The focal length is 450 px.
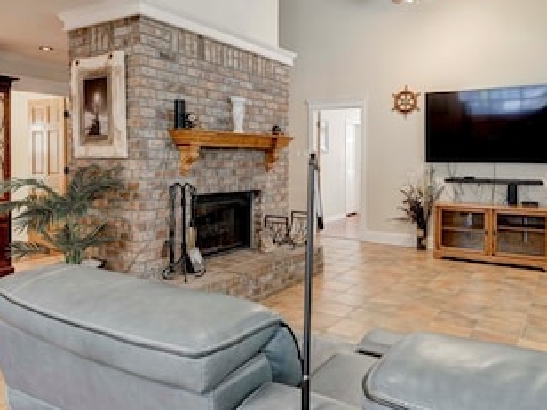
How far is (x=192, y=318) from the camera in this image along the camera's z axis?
101cm

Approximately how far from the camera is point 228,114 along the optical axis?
4188 mm

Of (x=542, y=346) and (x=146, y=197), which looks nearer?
(x=542, y=346)

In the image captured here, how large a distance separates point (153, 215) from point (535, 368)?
3099 mm

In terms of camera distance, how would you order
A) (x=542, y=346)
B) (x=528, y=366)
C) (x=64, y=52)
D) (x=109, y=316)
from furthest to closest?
1. (x=64, y=52)
2. (x=542, y=346)
3. (x=109, y=316)
4. (x=528, y=366)

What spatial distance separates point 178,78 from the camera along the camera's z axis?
143 inches

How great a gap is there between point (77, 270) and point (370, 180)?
537 centimetres

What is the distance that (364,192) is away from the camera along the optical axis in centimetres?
642

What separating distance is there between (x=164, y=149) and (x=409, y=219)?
375 cm

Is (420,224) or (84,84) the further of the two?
(420,224)

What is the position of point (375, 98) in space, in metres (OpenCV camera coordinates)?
(1.46, -1.54, 6.24)

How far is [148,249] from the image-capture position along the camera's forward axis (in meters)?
3.53

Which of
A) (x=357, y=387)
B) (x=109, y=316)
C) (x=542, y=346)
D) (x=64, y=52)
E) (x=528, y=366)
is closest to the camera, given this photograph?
(x=528, y=366)

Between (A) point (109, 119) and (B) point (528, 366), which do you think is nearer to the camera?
(B) point (528, 366)

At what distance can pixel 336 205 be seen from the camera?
29.8ft

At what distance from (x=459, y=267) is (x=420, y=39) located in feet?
9.89

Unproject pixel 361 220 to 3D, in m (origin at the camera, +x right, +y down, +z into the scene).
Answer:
(1.29, 0.20, 6.55)

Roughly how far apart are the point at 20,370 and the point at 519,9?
234 inches

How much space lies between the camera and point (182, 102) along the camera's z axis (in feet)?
11.8

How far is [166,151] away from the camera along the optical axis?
11.8 feet

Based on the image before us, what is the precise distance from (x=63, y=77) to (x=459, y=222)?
5.28 meters

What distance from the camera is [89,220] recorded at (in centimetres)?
369

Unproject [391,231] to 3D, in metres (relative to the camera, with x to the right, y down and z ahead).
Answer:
(1.67, 0.34, 6.29)
